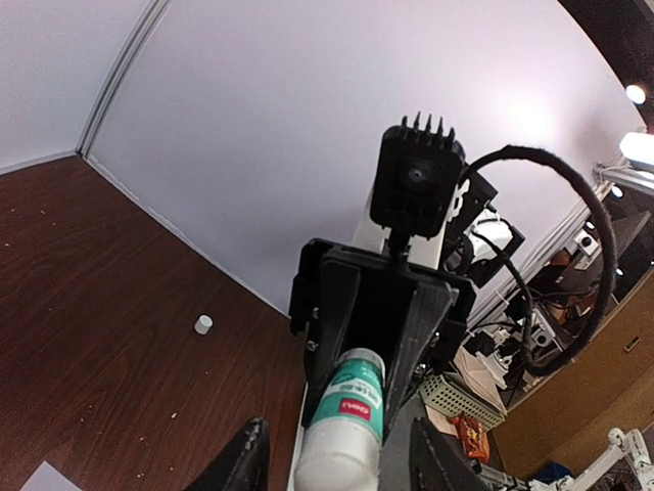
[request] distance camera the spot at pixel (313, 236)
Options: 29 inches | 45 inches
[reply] 29 inches
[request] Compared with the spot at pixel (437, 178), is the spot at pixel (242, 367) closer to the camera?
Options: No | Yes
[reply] No
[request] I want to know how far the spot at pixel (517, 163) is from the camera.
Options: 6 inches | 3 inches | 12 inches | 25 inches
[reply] 25 inches
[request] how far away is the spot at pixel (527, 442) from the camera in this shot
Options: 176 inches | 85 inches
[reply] 85 inches
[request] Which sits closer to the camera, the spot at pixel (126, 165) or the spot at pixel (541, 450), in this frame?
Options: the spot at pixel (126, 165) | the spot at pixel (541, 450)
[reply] the spot at pixel (126, 165)
